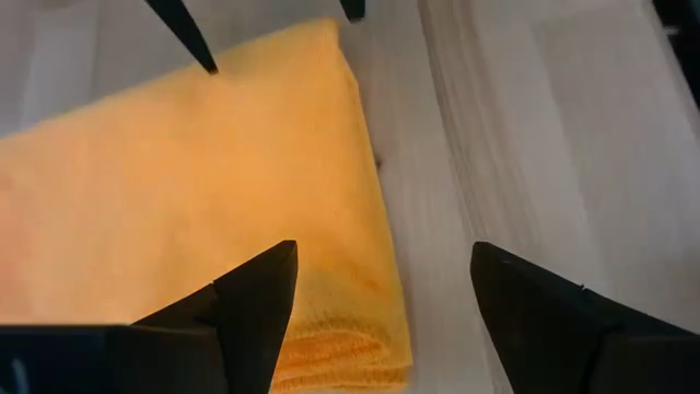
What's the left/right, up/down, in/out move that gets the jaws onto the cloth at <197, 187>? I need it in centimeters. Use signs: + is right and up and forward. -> [-8, +1, +5]
